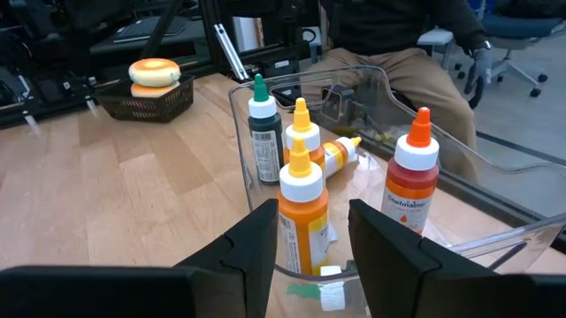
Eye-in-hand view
Q1. How long is the doughnut at (154, 71), measured along its longest visible side? Give it in cm.
A1. 8.4

Q2. How do the orange bottle at (303, 129) and the small black basket compare, which is closer to the camera?
A2. orange bottle

Q3. How far is it from the small black basket at (157, 109) over to the orange bottle at (303, 129)? Give it in cm.
A3. 37.0

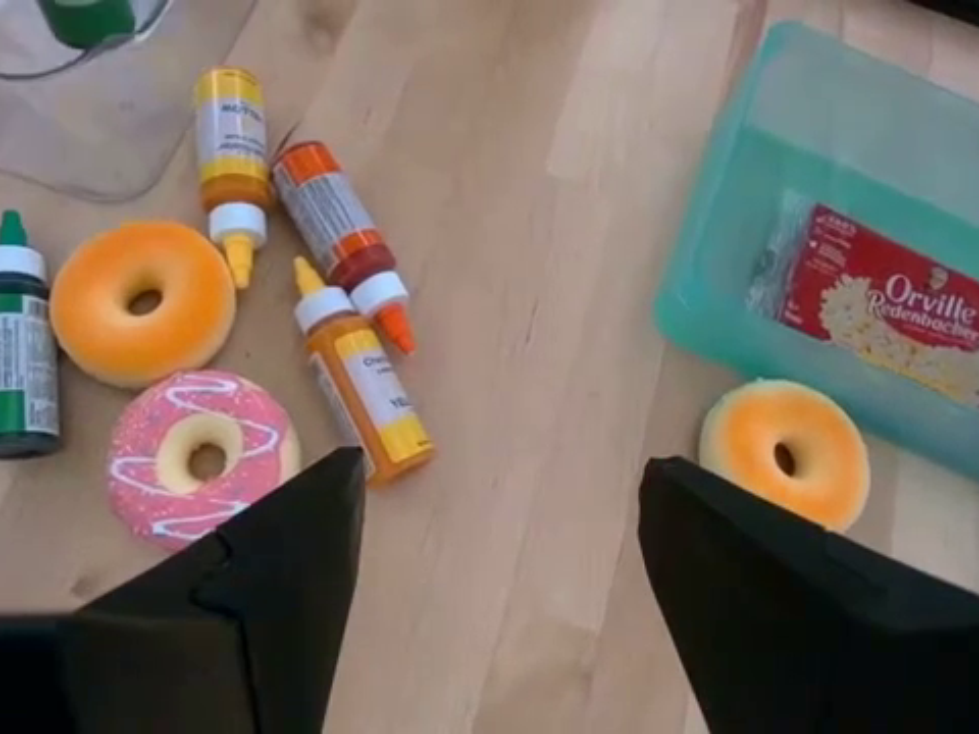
Q4. How do the orange donut at (131, 347) and the teal bin compare, which is closer to the camera?
A4. orange donut

Q5. How far is it from the pink donut at (198, 408) over to the orange donut at (131, 347)? Give it in cm.
A5. 4.3

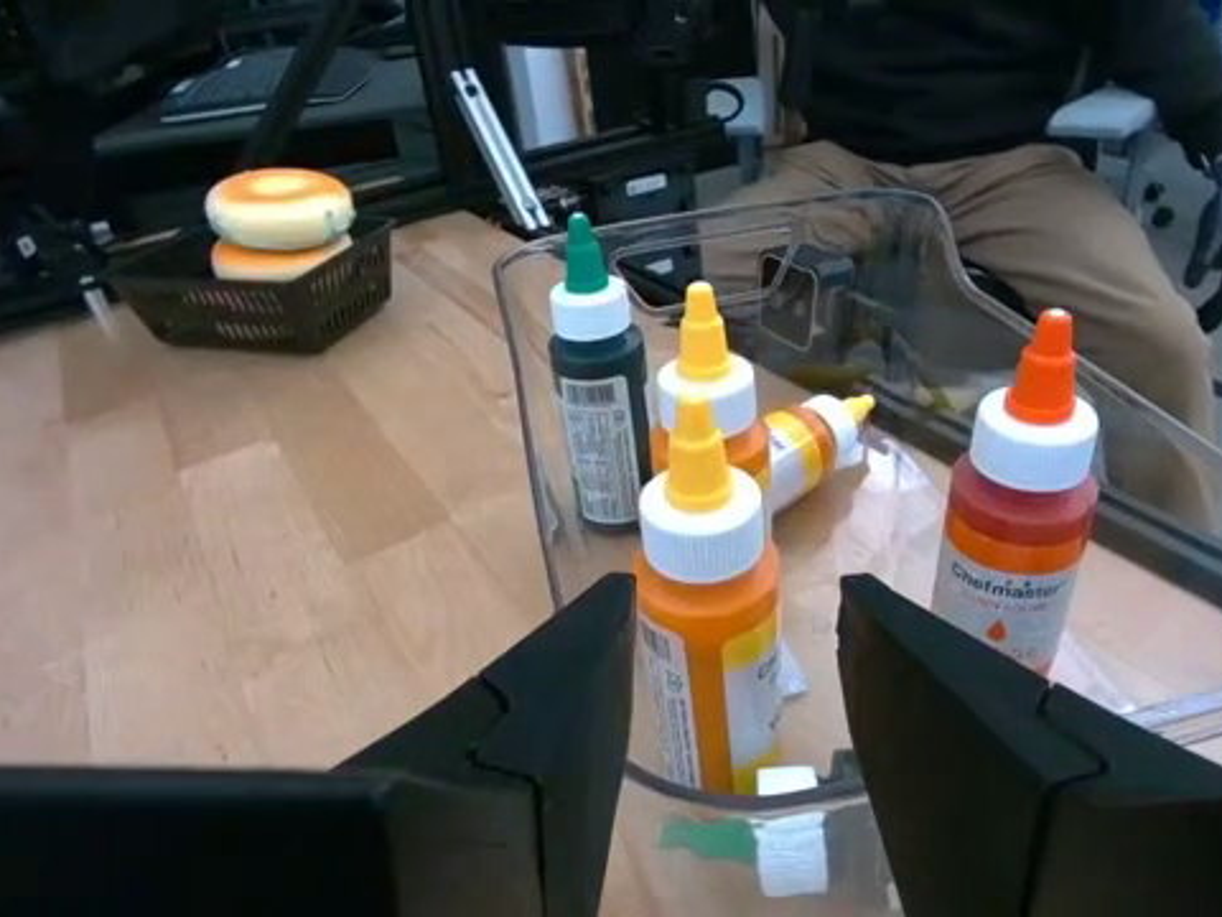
Q6. How do the orange bottle at (709, 373) and the small black basket compare, which is closer to the camera?
A6. orange bottle

Q7. How far is it from the doughnut at (278, 207) over to the orange bottle at (709, 373)? Give it in cm.
A7. 38.6

